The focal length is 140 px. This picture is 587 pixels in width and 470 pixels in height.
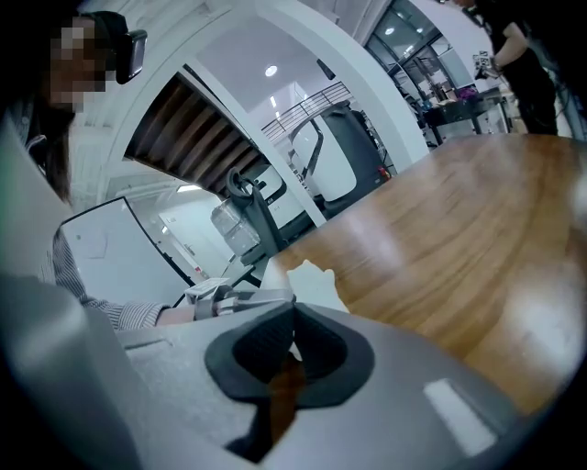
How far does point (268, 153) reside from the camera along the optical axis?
3.155ft

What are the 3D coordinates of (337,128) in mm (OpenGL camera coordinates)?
(395, 958, -1060)

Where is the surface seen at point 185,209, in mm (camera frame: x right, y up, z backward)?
(-2795, 615, -2994)

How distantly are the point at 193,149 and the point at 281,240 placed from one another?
229.1cm

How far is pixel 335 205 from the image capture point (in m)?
1.357

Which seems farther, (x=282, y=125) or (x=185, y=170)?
(x=282, y=125)

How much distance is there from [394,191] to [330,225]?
0.228 metres

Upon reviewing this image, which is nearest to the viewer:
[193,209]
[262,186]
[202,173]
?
[262,186]

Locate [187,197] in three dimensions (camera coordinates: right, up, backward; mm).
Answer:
(-2968, 995, -3216)

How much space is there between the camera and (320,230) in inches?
18.48

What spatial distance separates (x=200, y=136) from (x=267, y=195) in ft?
4.698

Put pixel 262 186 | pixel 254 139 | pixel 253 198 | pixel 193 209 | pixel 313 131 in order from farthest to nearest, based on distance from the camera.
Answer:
pixel 193 209, pixel 262 186, pixel 313 131, pixel 254 139, pixel 253 198

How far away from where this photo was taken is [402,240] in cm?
21.0

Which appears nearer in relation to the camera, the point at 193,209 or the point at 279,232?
the point at 279,232

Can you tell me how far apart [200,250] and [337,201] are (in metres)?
3.097

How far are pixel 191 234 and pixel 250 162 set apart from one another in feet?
7.020

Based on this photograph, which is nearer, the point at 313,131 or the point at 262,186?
the point at 313,131

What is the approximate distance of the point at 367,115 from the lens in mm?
808

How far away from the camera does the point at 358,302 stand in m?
0.179

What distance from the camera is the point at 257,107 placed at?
4.758 metres

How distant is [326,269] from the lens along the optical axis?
285mm

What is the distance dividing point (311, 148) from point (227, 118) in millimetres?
1415

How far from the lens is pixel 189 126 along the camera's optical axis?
4.459 ft
